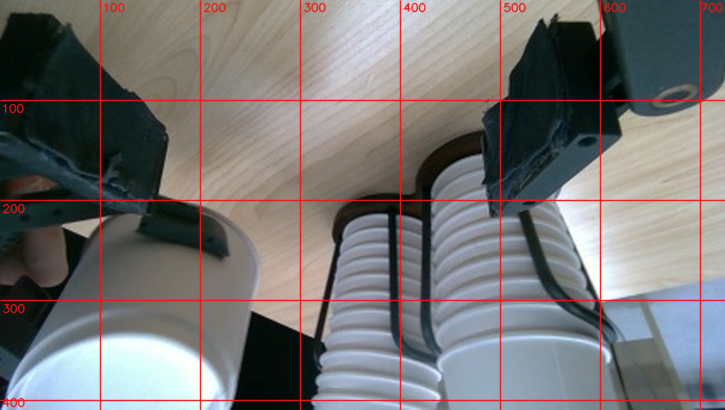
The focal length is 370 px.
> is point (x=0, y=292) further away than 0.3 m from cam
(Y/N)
N
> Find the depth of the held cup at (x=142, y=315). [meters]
~0.125 m
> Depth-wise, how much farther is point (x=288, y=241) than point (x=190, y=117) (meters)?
~0.120 m
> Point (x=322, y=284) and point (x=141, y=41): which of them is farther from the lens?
Point (x=322, y=284)
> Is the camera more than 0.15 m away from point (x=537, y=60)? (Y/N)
N
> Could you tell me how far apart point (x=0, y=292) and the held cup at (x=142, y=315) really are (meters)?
~0.094 m
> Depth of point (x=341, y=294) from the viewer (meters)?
~0.283 m
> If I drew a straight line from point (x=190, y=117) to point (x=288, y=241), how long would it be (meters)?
~0.163 m
